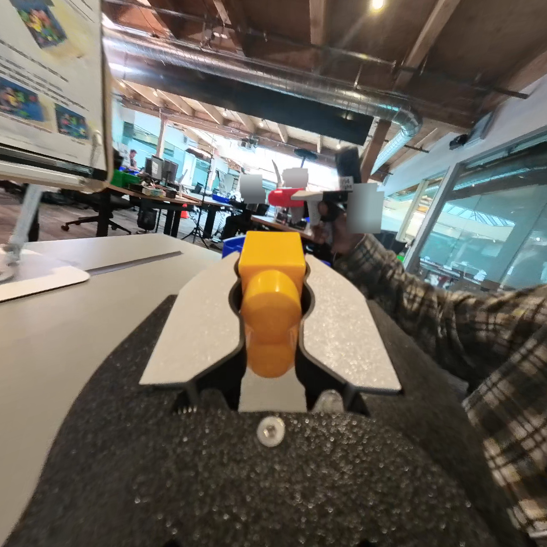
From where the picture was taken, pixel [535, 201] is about 208 centimeters away.
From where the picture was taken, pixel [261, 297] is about 9 centimeters away.
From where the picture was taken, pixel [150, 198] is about 221 centimeters away.
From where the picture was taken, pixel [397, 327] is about 8 centimeters away.
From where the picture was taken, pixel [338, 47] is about 324 centimeters away.
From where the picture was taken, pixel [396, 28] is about 277 centimeters away.
